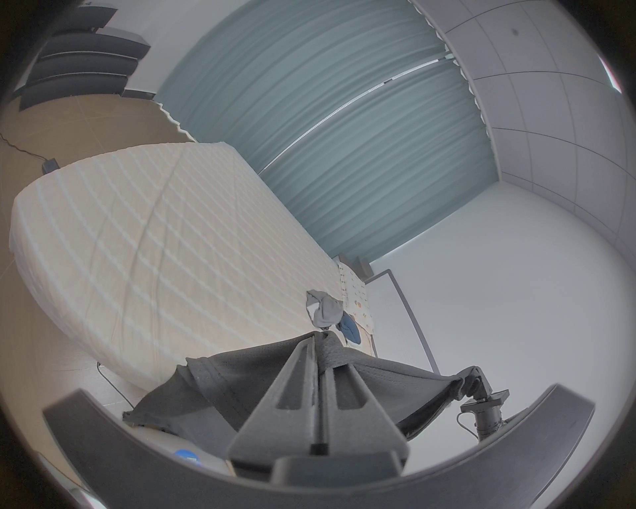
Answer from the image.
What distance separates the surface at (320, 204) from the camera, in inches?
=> 70.6
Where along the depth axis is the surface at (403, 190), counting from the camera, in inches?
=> 67.0
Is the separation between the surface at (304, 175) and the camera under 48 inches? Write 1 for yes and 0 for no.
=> 0
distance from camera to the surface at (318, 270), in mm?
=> 1337
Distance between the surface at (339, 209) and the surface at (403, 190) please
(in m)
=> 0.752
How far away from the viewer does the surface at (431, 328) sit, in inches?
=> 46.1
